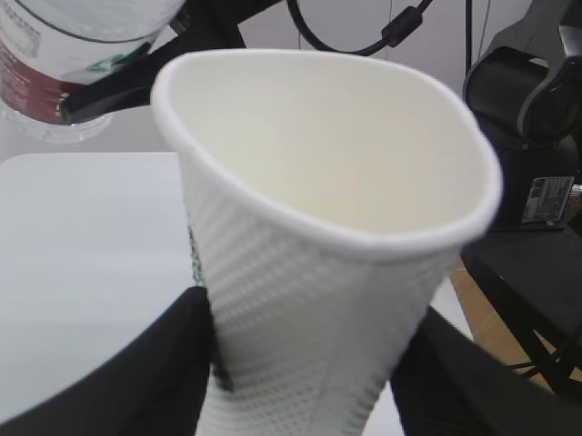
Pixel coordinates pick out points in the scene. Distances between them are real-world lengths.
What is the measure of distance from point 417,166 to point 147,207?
0.496 metres

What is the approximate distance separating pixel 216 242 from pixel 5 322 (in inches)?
16.23

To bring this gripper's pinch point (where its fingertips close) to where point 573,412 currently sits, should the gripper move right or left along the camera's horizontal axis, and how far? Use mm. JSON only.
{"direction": "right", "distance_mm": 39}

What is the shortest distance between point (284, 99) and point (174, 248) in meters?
0.400

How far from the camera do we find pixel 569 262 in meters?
0.423

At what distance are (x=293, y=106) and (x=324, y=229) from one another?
0.061 meters

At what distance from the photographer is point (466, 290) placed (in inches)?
16.97

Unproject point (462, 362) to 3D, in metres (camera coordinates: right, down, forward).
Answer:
(0.031, 0.029, 0.081)

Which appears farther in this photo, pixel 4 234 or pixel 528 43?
pixel 4 234

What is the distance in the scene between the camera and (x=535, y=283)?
407 mm

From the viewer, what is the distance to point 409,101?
0.354ft

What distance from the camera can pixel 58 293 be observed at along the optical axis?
43.3 cm

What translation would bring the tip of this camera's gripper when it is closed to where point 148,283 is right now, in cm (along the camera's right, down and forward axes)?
(-14.2, 4.8, 32.2)

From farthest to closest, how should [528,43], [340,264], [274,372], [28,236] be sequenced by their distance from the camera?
[28,236] > [528,43] > [274,372] > [340,264]

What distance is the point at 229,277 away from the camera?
0.276 ft

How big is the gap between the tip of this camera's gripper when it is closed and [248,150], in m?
0.048

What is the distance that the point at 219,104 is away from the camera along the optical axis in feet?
0.356

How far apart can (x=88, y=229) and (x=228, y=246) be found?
0.497m

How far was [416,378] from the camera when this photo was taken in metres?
0.095

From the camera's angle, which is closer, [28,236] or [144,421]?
[144,421]

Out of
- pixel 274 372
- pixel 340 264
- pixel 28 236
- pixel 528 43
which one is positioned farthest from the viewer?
pixel 28 236

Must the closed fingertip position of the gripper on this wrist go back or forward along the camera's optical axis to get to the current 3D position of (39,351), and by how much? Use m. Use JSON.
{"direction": "forward", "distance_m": 0.254}

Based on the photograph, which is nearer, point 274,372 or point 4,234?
point 274,372

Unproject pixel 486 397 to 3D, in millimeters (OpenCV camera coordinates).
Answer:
(30, 30, 70)

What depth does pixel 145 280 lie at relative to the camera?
0.447 m

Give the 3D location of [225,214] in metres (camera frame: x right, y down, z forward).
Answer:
(-0.011, 0.002, 0.075)

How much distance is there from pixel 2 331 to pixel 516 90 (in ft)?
1.605
